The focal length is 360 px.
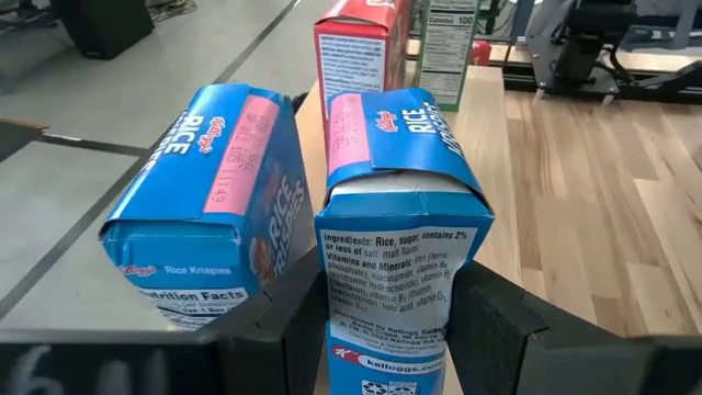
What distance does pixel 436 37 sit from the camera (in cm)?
28.8

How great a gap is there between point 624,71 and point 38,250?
2.011 metres

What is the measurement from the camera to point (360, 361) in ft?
0.340

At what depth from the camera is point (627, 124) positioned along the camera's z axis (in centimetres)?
55.3

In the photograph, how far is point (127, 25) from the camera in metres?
2.743

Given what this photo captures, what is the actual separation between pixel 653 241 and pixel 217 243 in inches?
19.29

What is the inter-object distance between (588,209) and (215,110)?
1.533 ft

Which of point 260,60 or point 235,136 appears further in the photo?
point 260,60

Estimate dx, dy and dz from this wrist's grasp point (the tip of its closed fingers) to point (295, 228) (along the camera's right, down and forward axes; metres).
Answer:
(-0.034, -0.007, 0.038)

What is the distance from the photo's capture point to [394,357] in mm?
99

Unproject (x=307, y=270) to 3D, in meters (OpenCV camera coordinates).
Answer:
(-0.011, 0.017, 0.085)

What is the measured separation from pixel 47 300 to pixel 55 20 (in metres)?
2.453

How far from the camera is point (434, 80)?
1.037 feet

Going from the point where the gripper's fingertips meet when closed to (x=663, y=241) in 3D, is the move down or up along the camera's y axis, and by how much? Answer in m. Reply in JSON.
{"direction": "down", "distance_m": 0.028}

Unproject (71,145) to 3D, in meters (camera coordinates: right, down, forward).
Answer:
(-1.561, -0.306, 1.950)

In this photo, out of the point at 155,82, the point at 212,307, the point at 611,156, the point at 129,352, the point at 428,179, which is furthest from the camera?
the point at 155,82

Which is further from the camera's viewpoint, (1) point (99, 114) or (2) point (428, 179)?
(1) point (99, 114)

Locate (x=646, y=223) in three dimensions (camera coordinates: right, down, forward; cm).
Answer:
(35.0, 2.7, 41.9)

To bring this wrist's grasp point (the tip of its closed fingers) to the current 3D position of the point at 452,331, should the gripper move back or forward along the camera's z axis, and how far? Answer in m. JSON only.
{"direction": "back", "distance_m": 0.021}

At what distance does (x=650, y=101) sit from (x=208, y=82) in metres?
2.410

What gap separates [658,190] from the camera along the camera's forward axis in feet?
1.494

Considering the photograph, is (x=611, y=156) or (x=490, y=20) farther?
(x=490, y=20)

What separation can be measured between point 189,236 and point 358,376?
65 mm

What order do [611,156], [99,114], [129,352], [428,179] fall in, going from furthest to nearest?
[99,114], [611,156], [428,179], [129,352]

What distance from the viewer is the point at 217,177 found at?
0.100 m

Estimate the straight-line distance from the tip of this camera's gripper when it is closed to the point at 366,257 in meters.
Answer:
0.031

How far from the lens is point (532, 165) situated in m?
0.496
